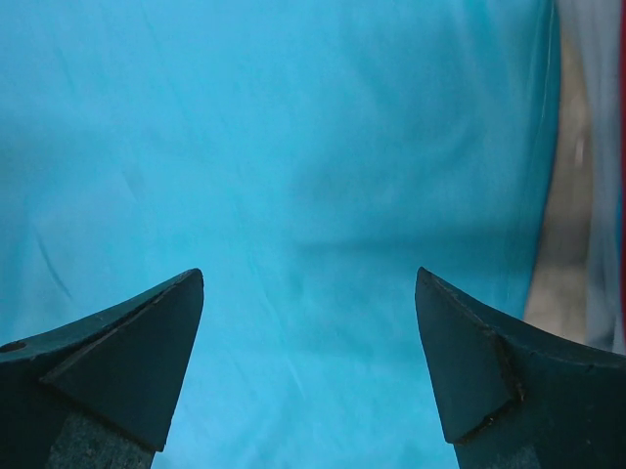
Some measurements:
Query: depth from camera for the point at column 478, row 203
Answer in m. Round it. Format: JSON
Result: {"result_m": 0.19}
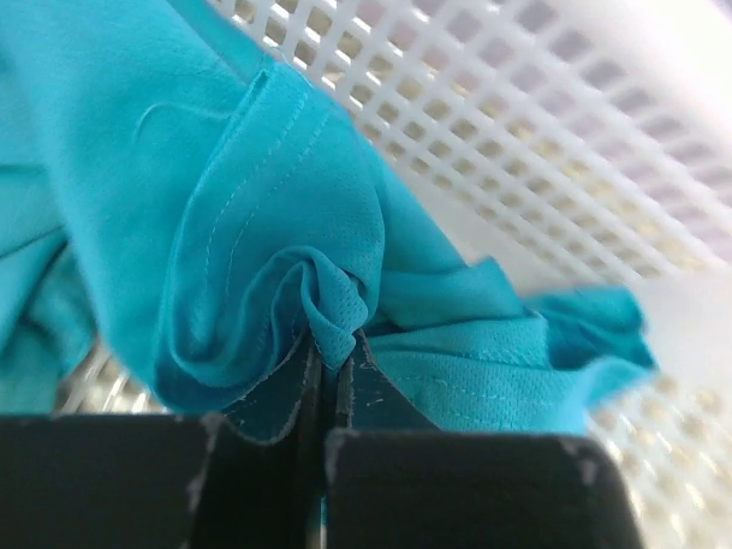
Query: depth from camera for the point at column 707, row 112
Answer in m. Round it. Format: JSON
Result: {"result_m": 0.10}
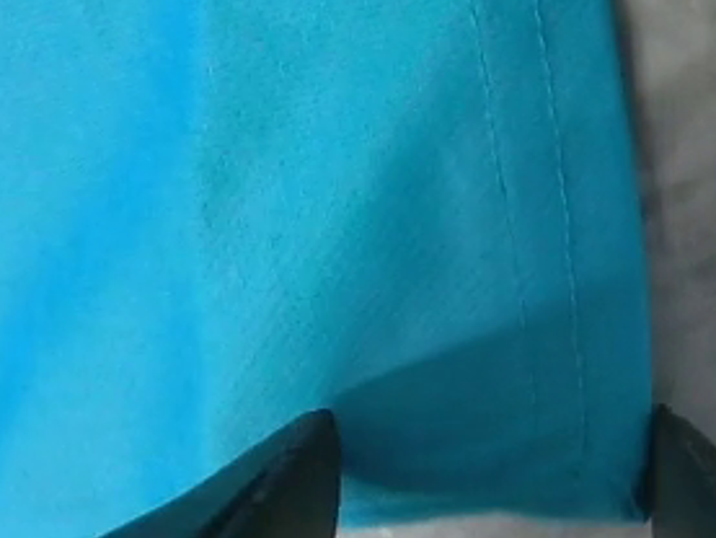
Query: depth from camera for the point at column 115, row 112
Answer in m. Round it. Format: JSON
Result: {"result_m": 0.15}
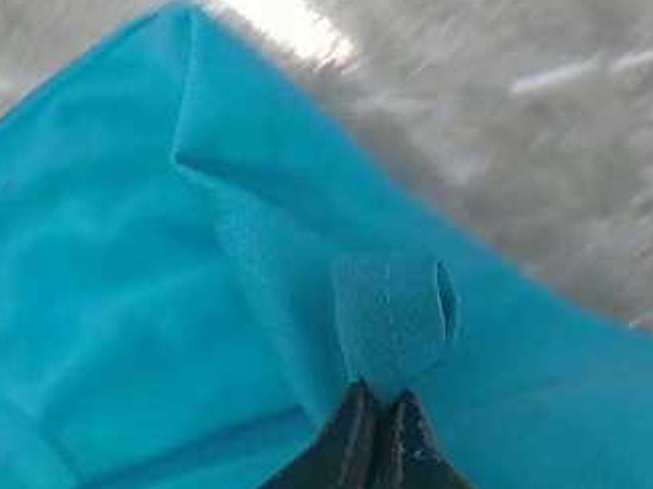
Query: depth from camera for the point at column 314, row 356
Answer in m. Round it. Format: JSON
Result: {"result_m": 0.20}
